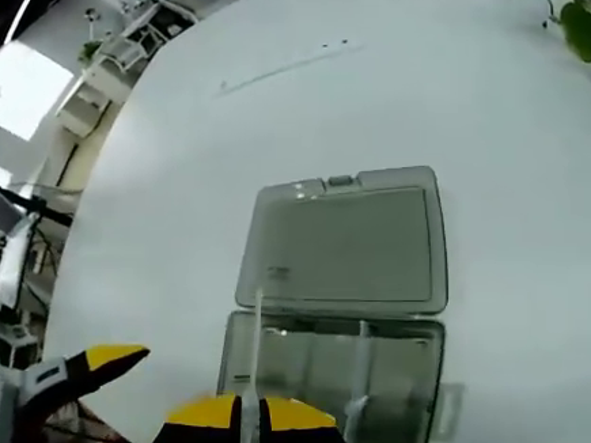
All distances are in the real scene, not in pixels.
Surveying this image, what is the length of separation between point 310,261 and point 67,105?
191.90 inches

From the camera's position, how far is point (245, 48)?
0.519 metres

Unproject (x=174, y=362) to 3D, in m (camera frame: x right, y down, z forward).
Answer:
(-0.133, 0.155, 0.271)

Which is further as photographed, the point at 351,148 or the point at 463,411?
the point at 351,148

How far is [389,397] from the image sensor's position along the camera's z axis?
6.94 inches

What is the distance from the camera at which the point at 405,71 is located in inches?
12.09

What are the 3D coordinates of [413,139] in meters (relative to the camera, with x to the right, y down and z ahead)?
(0.120, -0.085, 0.264)

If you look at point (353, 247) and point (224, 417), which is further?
point (353, 247)

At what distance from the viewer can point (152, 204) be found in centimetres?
41.6

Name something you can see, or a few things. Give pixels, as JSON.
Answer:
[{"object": "divider", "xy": [256, 344]}]

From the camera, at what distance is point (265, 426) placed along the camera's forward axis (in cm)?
7.7

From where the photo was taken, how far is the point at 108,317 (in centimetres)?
36.0

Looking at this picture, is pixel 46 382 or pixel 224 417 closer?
pixel 224 417

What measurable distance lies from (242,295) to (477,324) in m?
0.190

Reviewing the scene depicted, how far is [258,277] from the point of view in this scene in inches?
9.34

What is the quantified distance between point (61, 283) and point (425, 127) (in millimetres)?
757

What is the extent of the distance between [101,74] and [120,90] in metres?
0.374

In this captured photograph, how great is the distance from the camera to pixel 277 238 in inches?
9.86
